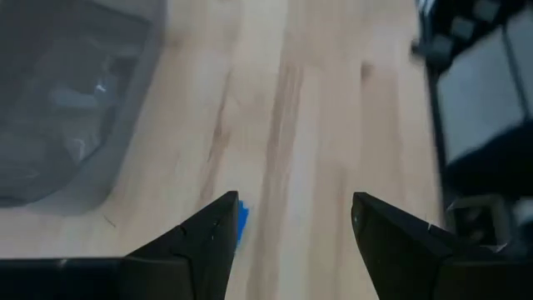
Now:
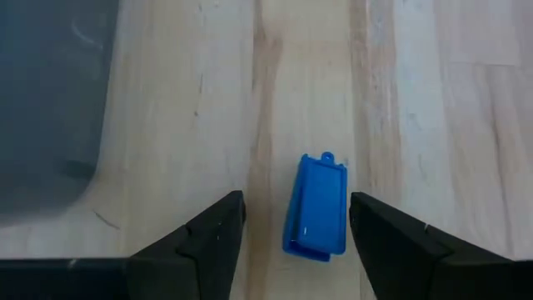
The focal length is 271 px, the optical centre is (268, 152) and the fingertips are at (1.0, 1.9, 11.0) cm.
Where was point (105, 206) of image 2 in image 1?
[112, 215]
